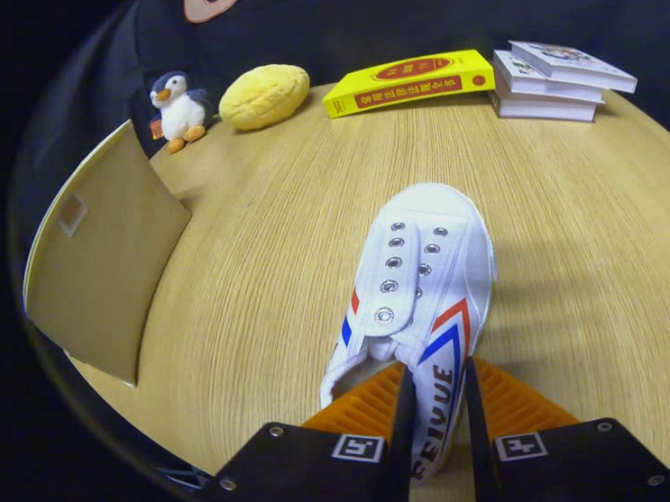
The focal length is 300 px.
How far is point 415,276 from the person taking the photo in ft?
0.487

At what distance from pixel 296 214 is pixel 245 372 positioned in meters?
0.177

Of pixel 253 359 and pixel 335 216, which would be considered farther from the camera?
pixel 335 216

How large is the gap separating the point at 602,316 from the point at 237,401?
0.928ft

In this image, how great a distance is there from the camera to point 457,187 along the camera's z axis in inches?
9.88

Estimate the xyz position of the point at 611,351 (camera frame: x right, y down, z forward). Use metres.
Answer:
(0.174, 0.084, 0.121)

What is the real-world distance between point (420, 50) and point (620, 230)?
627 millimetres

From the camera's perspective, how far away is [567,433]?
0.051 m

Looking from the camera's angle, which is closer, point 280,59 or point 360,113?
point 360,113

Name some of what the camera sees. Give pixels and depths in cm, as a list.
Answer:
- counter (619,266): 14.9 cm
- shoe (420,284): 14.7 cm

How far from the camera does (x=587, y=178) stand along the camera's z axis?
20.6cm

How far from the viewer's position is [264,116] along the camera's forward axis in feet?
1.501

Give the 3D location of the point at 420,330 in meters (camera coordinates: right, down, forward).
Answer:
(0.039, 0.045, 0.135)

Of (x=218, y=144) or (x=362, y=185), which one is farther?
(x=218, y=144)

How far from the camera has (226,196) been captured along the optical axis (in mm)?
371

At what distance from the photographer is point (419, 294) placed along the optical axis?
0.475ft

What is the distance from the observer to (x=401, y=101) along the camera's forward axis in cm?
37.4

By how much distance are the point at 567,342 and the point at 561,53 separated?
1.707 feet
